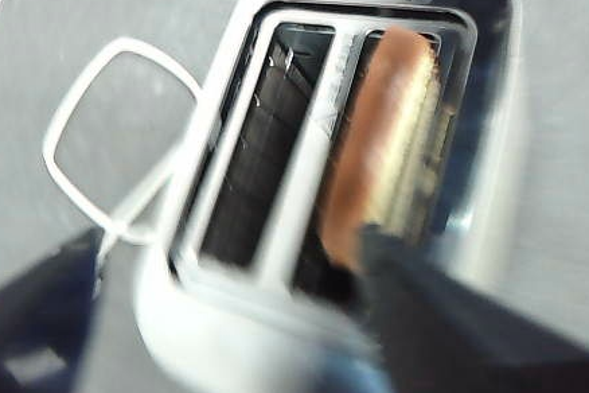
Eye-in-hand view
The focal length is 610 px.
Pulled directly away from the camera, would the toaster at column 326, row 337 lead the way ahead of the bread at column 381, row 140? no
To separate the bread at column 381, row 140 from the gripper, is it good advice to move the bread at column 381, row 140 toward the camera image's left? no
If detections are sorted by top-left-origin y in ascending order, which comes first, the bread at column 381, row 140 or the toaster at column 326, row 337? the bread
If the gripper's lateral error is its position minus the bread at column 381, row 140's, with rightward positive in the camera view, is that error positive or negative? negative
